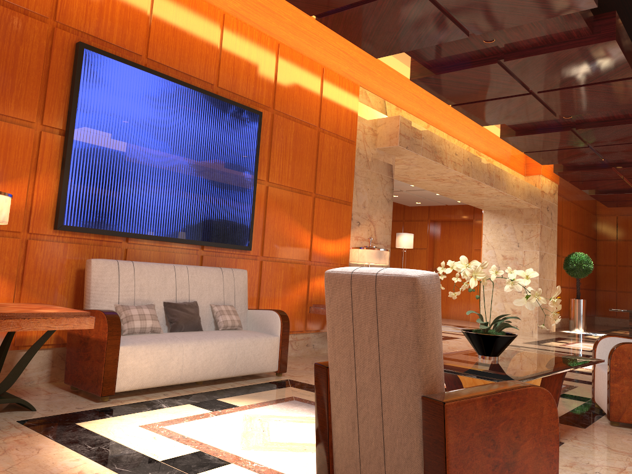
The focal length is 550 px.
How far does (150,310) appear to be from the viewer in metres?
4.20

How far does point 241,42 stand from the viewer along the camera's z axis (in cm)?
558

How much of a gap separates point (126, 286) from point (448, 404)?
10.4 ft

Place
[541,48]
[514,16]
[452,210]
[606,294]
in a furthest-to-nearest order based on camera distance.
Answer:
[606,294] → [452,210] → [541,48] → [514,16]

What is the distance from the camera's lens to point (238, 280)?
5112mm

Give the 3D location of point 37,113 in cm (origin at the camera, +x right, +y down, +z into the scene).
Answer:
(-204, -74, 401)

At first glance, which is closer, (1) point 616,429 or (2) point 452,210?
(1) point 616,429

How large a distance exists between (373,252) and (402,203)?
8280 millimetres

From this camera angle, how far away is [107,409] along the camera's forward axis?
344 centimetres

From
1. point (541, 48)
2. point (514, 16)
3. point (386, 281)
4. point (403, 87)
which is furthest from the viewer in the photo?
point (403, 87)

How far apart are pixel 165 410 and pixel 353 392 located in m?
1.94

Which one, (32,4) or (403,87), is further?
(403,87)

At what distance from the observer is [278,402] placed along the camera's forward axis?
3.92 m

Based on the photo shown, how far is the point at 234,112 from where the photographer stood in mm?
5419

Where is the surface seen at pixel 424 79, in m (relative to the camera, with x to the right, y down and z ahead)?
(1.27, -1.58, 6.40)

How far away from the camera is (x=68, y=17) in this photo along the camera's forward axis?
4182 mm

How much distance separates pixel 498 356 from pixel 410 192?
903 centimetres

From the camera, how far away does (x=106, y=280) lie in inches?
161

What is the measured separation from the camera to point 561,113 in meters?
7.26

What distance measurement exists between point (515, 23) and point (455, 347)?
4.99 metres

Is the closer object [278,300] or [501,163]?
[278,300]

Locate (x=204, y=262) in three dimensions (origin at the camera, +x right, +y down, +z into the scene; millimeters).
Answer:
(-1052, 448, 5164)

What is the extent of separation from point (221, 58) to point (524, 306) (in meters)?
9.36
